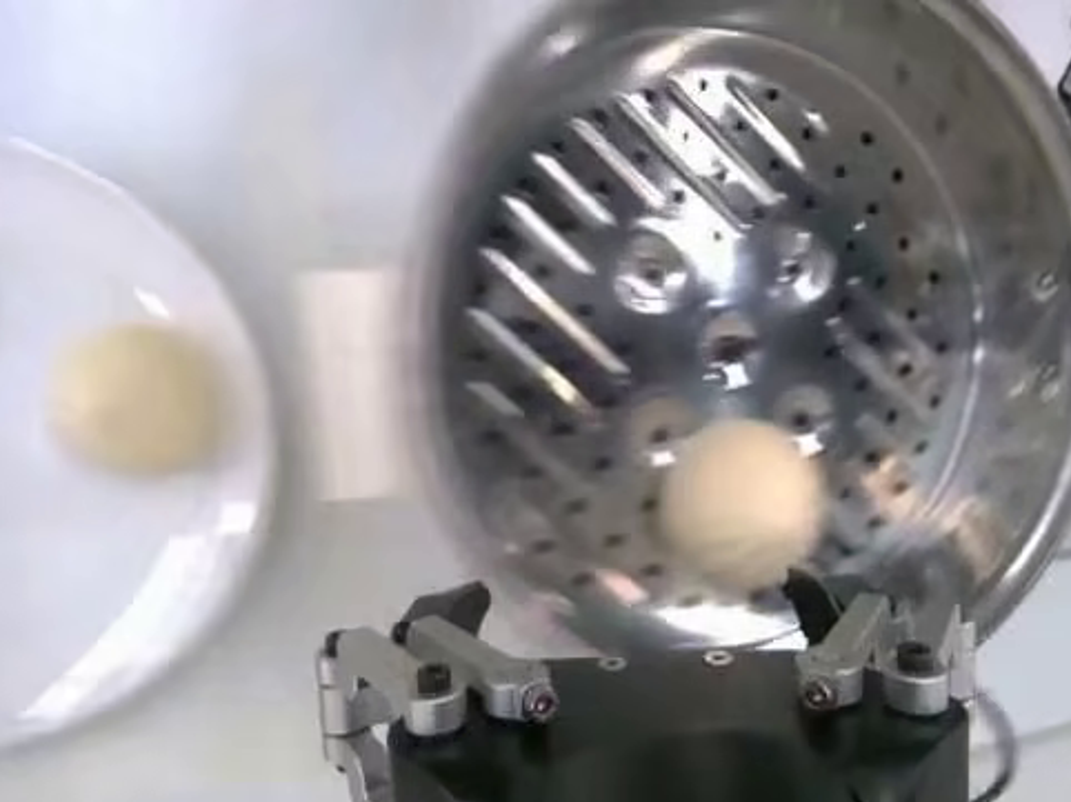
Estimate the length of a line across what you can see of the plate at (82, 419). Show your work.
Actual size: about 30.8 cm
Edge pixels: (82, 169), (82, 723)
Apparent size = 723 - 169 = 554 px
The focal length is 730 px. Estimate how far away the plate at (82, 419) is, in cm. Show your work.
Distance from the camera = focal length * actual size / apparent size = 730 * 30.8 / 554 = 40.6 cm
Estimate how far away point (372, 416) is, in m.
0.258
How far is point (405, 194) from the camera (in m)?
0.438
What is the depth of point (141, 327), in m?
0.396
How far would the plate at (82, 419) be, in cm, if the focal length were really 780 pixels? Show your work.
Distance from the camera = focal length * actual size / apparent size = 780 * 30.8 / 554 = 43.4 cm
